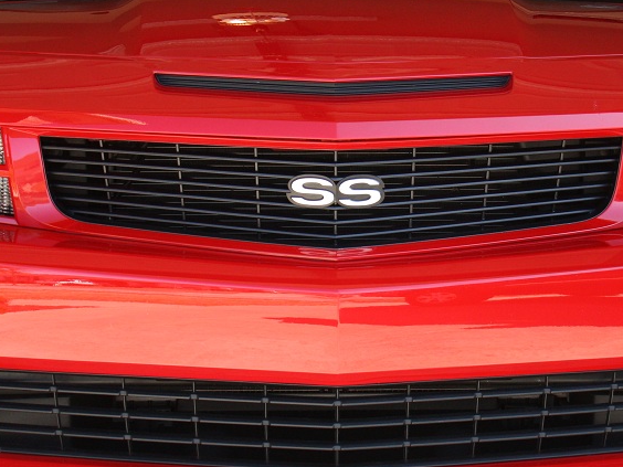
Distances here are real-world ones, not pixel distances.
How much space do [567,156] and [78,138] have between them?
64cm

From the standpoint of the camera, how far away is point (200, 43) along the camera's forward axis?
5.91ft

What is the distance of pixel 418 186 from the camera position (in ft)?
5.64

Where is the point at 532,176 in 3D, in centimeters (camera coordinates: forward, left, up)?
(175, -29, 8)

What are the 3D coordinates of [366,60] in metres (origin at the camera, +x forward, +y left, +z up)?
(1.76, -0.07, 0.23)

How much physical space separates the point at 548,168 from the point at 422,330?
11.9 inches

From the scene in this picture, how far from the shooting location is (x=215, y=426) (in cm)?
172

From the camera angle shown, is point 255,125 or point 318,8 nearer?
point 255,125

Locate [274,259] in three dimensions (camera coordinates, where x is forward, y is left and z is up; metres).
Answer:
(1.67, 0.05, -0.03)

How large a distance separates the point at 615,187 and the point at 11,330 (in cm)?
81

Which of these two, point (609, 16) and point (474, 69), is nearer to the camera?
point (474, 69)

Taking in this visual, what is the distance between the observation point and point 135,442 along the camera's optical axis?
5.70 feet

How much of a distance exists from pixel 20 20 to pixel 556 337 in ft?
3.12

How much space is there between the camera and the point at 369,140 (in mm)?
1680

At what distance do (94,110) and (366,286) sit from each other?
42 centimetres

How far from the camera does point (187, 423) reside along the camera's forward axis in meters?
1.72

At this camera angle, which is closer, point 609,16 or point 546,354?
point 546,354

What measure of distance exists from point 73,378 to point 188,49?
462 millimetres

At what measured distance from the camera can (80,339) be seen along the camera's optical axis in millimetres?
1639

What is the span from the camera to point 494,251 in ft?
5.60

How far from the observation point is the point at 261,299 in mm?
1619
